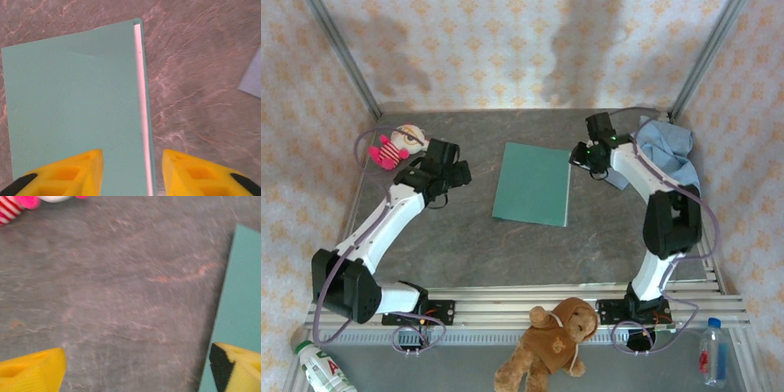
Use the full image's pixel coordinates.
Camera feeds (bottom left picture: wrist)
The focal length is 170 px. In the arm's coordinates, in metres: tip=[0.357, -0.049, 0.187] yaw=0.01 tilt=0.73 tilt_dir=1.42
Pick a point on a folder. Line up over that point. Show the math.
Folder: at (253, 306)
Spot straight below the gripper: (123, 341)
Gap right in the image ≈ 0.225 m
Gap up in the image ≈ 0.055 m
Image right, in the arm's axes = (cos(yaw), sin(yaw)) = (cos(0.01), sin(0.01)) = (1.000, 0.010)
Image up, in the arm's axes = (-sin(yaw), cos(yaw)) = (-0.010, 1.000)
Move = gap right × image right + gap up × image up = 0.225 × (1.000, 0.010) + 0.055 × (-0.010, 1.000) = (0.224, 0.057) m
New position = tip + move = (0.357, -0.049) + (0.224, 0.057) = (0.581, 0.008) m
Length of the move = √(0.224² + 0.057²) = 0.231 m
Already lined up (within 0.02 m)? 0.231 ≥ 0.02, so no
